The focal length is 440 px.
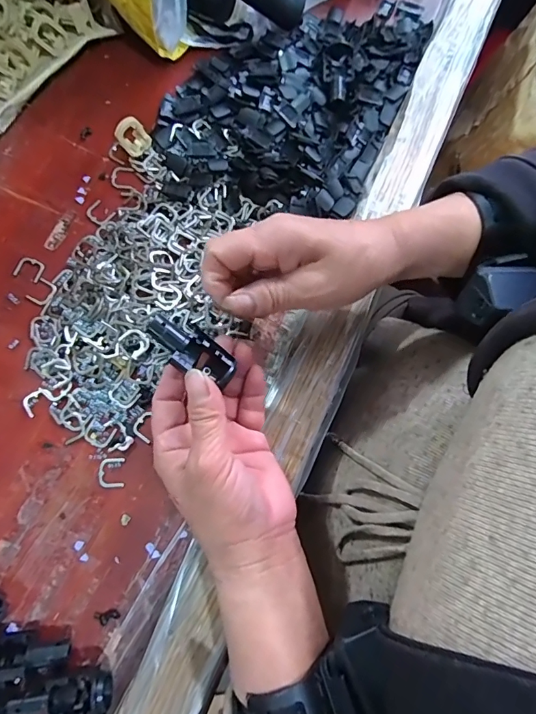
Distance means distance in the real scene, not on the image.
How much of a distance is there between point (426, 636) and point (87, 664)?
20.8cm

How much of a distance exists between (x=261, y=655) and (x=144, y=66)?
44.3cm

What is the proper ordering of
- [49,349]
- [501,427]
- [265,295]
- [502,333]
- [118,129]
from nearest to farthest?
[501,427] → [502,333] → [265,295] → [49,349] → [118,129]

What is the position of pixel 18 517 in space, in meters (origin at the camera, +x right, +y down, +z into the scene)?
(-0.161, 0.104, 0.286)

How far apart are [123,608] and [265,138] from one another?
0.348m

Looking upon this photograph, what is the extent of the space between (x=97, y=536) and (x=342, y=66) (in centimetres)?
40.8

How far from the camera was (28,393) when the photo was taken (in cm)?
30.4

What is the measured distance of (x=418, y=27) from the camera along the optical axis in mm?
407

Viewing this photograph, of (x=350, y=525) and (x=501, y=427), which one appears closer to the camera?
(x=501, y=427)

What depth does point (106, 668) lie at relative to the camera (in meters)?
0.264

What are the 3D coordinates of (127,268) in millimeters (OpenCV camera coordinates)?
(-104, -66, 327)

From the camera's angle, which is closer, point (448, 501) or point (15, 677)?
point (448, 501)

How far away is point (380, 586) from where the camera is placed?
0.253 metres

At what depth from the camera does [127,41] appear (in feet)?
1.262

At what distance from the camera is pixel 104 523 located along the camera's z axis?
0.941 ft

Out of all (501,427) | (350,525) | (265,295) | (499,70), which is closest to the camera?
(501,427)

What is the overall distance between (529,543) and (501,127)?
463 millimetres

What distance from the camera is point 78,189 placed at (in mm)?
348

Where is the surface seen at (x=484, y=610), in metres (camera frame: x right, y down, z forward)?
(0.073, 0.086, 0.150)

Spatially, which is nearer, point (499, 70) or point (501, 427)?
point (501, 427)

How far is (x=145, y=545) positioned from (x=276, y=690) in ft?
0.387

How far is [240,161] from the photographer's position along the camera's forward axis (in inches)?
13.76

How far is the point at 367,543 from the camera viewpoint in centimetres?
26.3
